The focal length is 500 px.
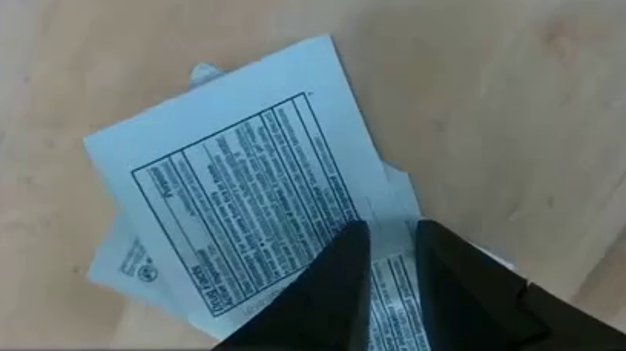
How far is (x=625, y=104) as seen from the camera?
0.09 m

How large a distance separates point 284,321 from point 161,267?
60mm

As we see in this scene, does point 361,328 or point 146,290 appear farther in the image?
point 146,290

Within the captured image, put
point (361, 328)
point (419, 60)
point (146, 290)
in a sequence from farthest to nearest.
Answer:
point (146, 290) → point (419, 60) → point (361, 328)

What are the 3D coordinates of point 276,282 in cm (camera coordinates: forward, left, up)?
(11.2, 0.8, -2.4)

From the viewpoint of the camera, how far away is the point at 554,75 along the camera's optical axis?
0.10 m

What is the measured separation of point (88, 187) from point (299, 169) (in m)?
0.05

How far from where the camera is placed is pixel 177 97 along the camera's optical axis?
10.7 centimetres

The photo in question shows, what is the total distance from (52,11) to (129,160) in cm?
3.6

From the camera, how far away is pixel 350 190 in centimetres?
10.6

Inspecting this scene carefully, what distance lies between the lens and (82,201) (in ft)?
0.39

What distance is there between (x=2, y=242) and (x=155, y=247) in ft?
0.13

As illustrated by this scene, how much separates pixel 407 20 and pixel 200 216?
0.06 meters

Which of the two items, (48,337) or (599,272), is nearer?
(599,272)

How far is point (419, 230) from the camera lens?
0.10m

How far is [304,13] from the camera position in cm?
10.2

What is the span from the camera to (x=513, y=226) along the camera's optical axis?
0.10 m

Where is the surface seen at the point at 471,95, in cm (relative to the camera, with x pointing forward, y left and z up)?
(9.9, -3.3, 1.6)

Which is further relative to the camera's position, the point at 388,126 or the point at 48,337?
the point at 48,337

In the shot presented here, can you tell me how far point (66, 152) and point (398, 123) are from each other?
0.07 metres

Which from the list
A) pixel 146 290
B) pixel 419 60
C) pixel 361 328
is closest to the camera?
pixel 361 328

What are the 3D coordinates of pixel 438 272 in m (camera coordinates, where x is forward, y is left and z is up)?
(0.085, -0.022, -0.017)

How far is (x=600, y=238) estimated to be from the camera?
0.10 m
